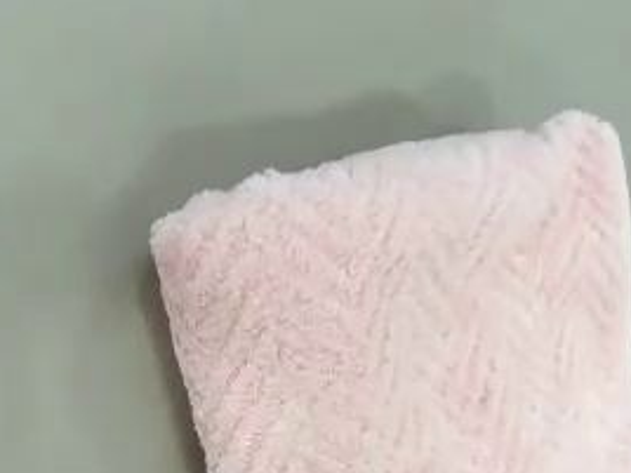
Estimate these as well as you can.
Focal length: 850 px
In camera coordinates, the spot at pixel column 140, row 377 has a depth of 25.4 centimetres.
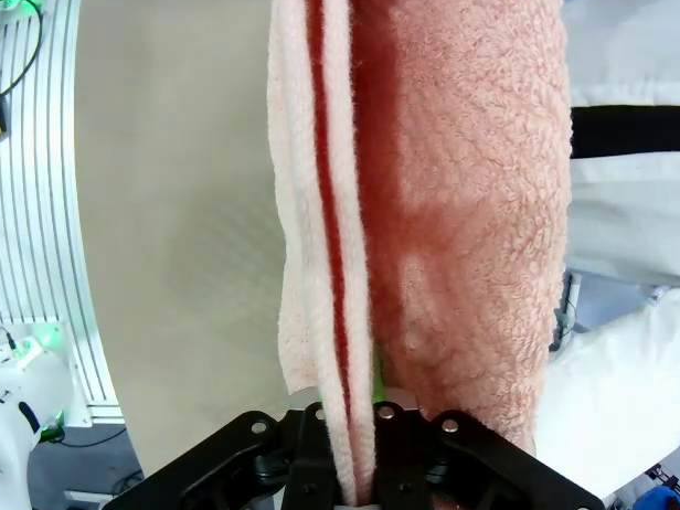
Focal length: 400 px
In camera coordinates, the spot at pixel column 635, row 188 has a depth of 33.8 centimetres.
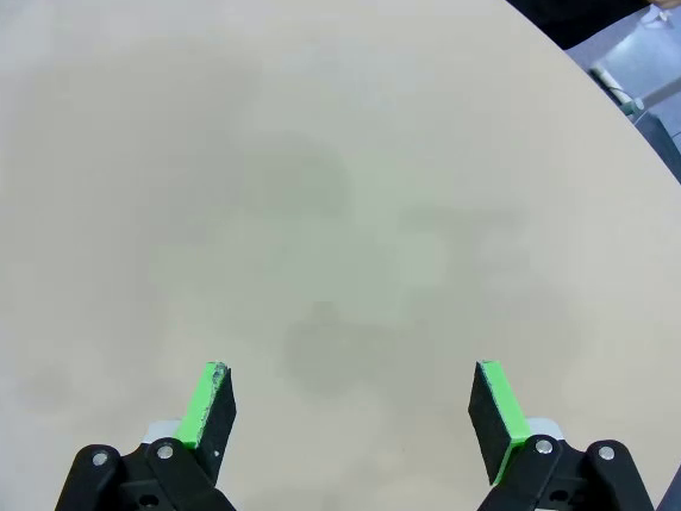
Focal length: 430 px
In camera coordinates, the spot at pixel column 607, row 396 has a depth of 28.2 centimetres.
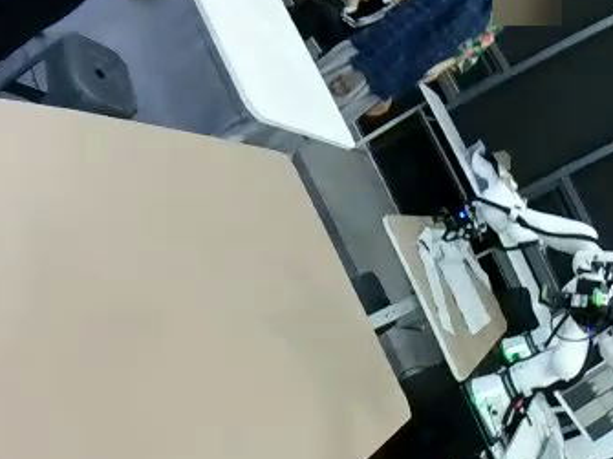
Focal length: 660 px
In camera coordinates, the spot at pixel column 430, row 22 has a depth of 276.9 centimetres.
